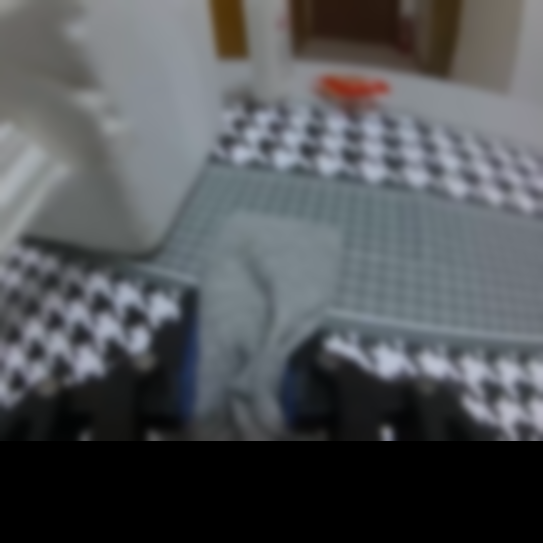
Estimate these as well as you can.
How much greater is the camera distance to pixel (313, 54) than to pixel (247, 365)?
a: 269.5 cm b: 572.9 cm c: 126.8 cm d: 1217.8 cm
a
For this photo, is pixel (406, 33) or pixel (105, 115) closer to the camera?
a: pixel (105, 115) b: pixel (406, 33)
a
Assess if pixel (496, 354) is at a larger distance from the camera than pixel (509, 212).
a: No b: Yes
a
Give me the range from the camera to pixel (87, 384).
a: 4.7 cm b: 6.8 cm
b
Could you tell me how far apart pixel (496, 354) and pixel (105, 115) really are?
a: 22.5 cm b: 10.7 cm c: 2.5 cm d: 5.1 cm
a
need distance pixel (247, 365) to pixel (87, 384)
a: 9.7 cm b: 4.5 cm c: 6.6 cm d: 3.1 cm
b
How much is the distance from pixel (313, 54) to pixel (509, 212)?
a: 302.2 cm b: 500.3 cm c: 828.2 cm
a
